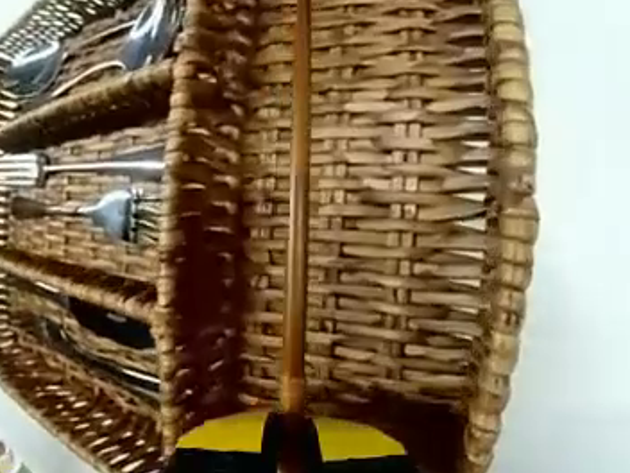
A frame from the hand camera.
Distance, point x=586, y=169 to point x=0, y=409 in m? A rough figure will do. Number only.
0.51
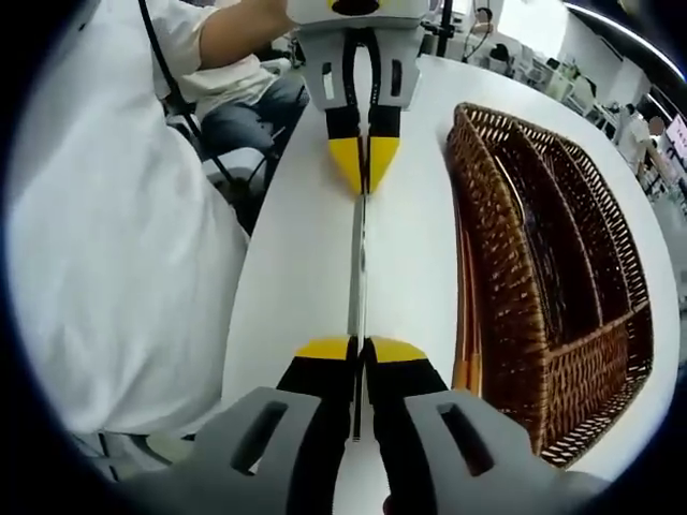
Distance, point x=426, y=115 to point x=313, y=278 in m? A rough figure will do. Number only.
0.27
